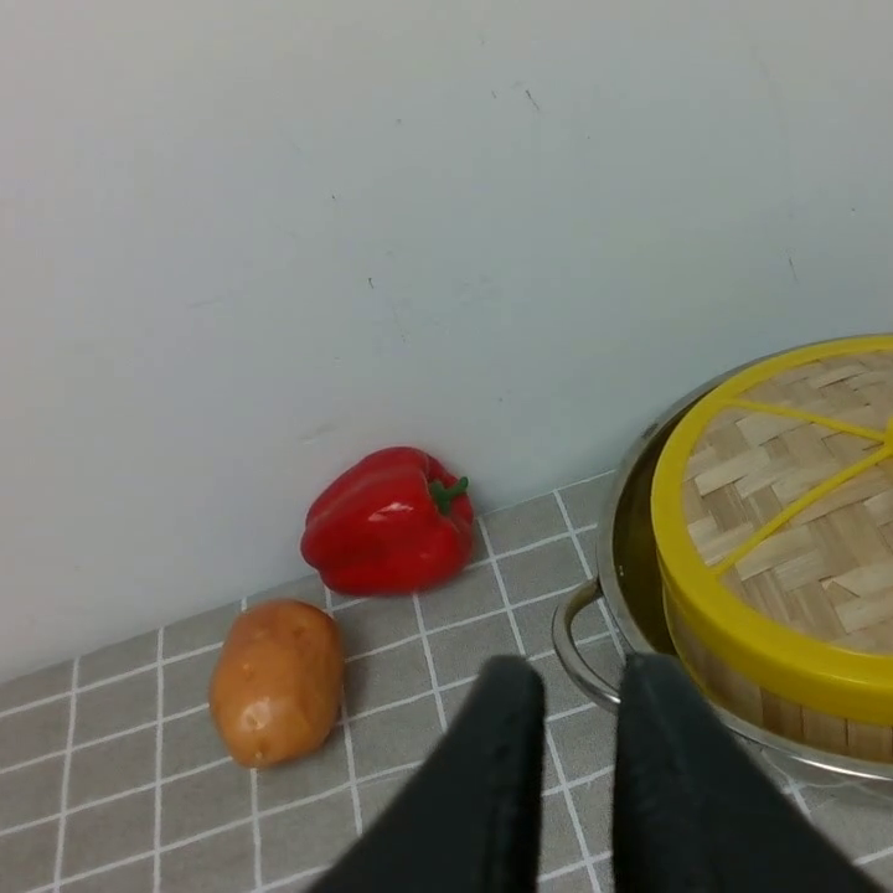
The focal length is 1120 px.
Q: Looking at the picture, what's the actual width of the brown potato, in inches?
A: approximately 2.4 inches
Q: Jaw opening for the red pepper, in inches?
A: approximately 3.4 inches
